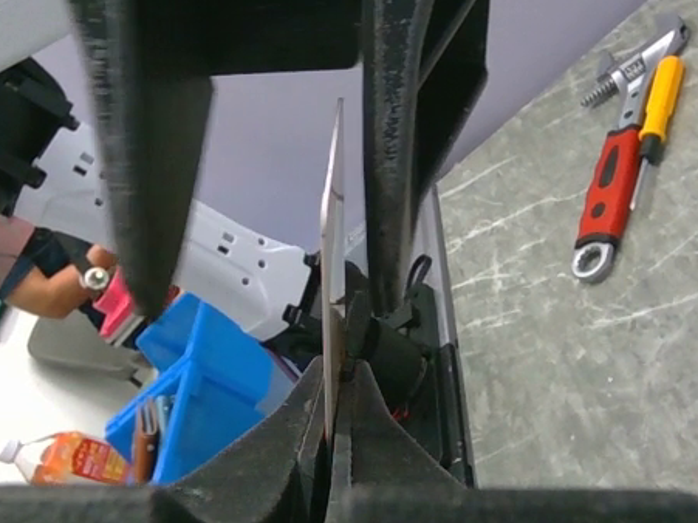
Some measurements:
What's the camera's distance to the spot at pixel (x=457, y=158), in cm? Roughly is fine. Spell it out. seventy-six centimetres
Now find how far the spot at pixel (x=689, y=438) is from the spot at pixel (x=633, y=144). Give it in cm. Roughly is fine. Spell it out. twenty-four centimetres
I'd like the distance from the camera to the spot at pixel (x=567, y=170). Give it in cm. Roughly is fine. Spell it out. fifty-eight centimetres
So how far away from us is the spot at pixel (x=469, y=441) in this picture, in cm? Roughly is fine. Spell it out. fifty centimetres
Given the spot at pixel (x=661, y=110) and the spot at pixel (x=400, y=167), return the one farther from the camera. the spot at pixel (x=661, y=110)
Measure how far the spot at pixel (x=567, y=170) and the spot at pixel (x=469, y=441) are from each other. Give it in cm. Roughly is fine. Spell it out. twenty-five centimetres
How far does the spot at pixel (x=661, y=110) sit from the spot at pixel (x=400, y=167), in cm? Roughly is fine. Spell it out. forty-seven centimetres
